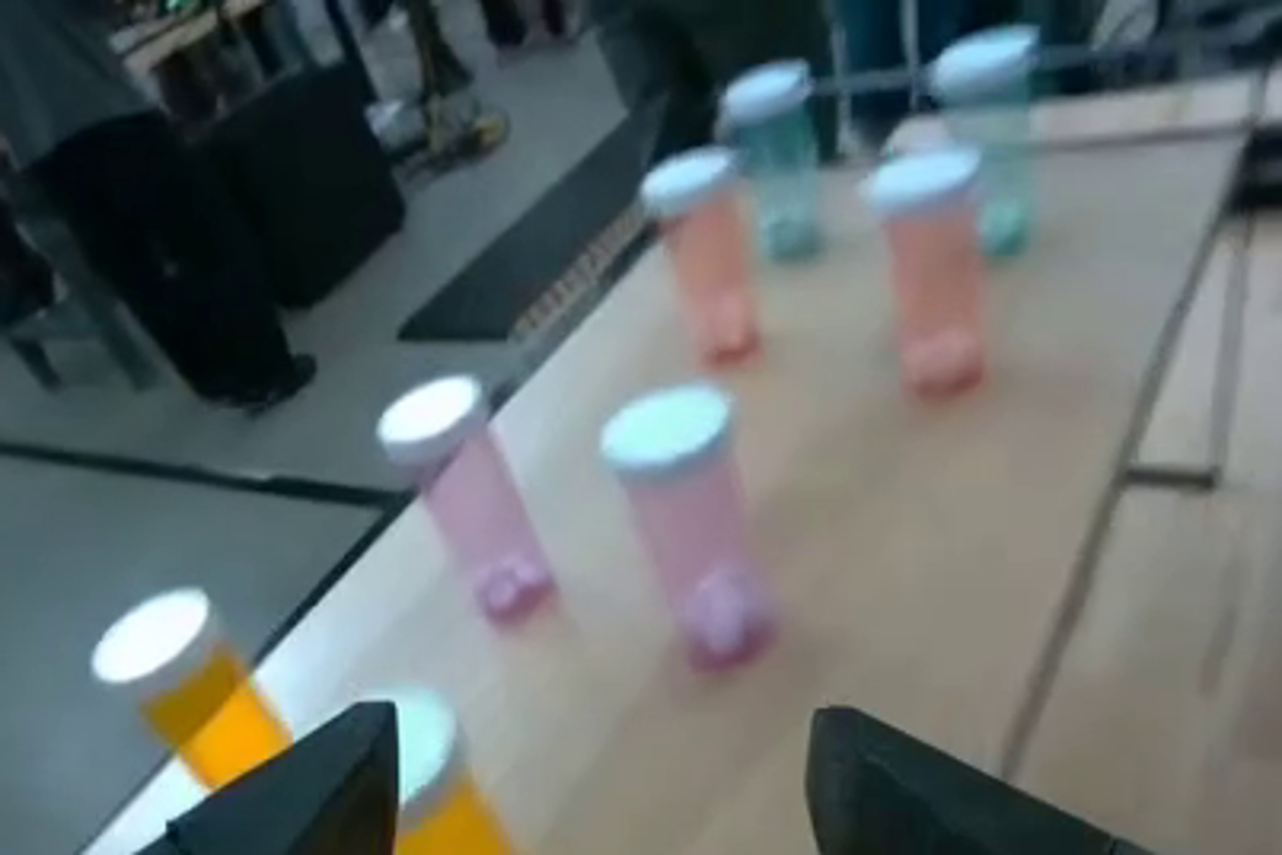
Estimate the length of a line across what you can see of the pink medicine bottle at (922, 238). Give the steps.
Actual span: about 6.6 cm
Edges: (918, 153), (932, 398)
Apparent span = sqrt((932 - 918)^2 + (398 - 153)^2) = 245 px
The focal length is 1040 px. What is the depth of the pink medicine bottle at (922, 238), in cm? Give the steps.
Depth = focal length * actual span / apparent span = 1040 * 6.6 / 245 = 28.0 cm
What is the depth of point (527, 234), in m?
3.090
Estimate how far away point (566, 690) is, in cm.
25.1
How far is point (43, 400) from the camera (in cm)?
346.5
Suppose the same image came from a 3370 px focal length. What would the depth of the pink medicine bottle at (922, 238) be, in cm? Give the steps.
Depth = focal length * actual span / apparent span = 3370 * 6.6 / 245 = 90.8 cm
